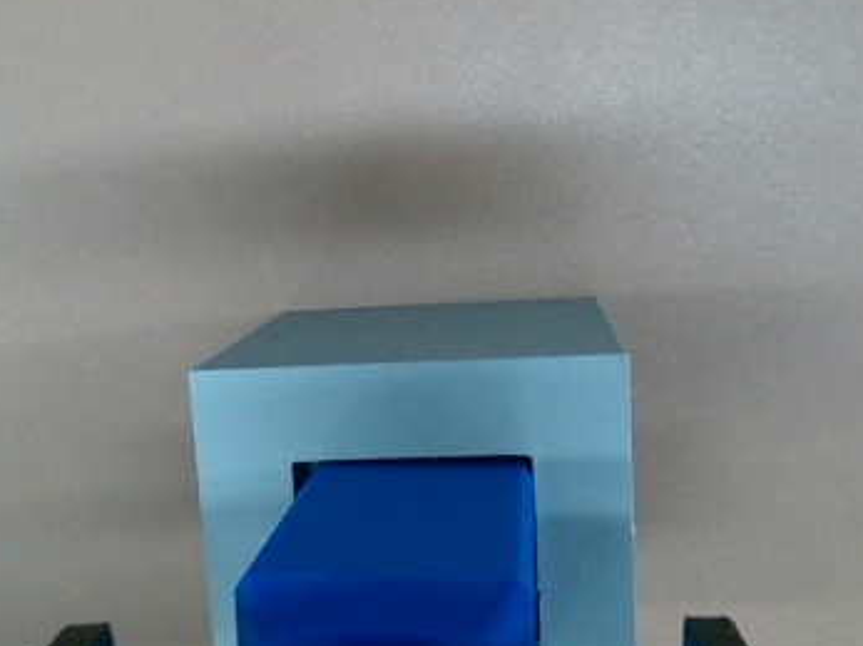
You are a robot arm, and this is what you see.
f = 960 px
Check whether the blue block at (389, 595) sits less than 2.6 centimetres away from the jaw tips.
Yes
